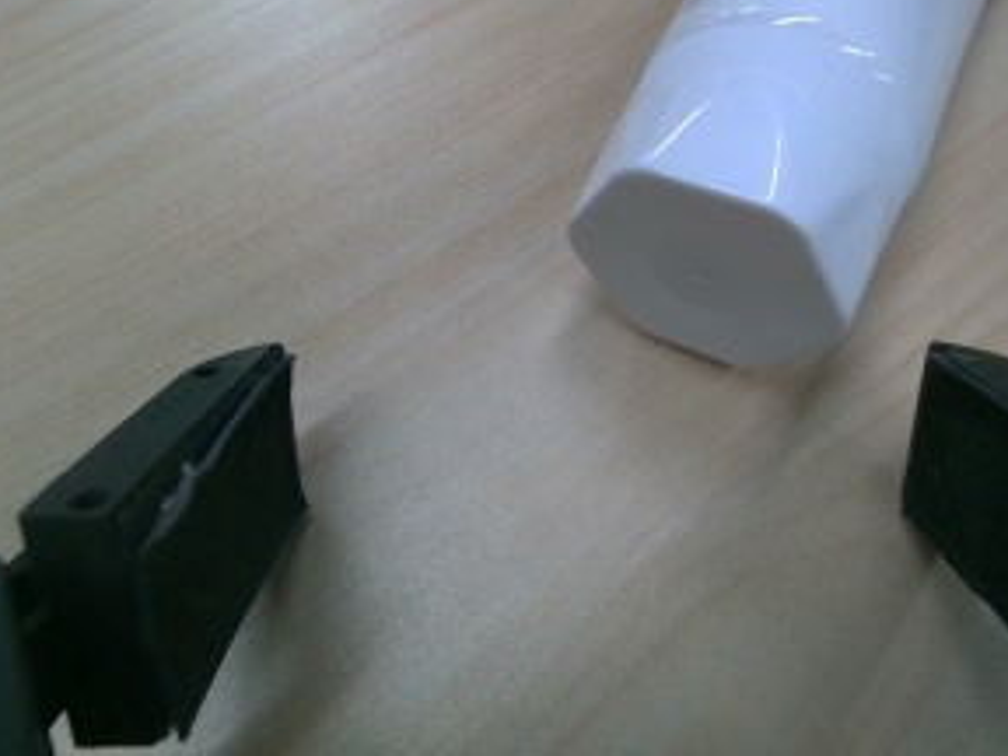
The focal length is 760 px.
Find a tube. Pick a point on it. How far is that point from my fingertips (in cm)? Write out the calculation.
Where the fingertips would meet: pixel (593, 386), depth ≈ 11.4 cm
Tube: pixel (757, 169), depth ≈ 8.3 cm
Forward = object depth − fingertip depth = 8.3 − 11.4 = -3.1 cm
Right of the fingertips ≈ 1.5 cm
Down from the fingertips ≈ -2.6 cm
Total distance = √(forward² + right² + down²) = √((-3.1)² + 1.5² + (-2.6)²) = 4.3 cm
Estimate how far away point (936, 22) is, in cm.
9.8
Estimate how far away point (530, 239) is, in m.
0.13
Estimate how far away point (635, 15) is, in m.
0.15
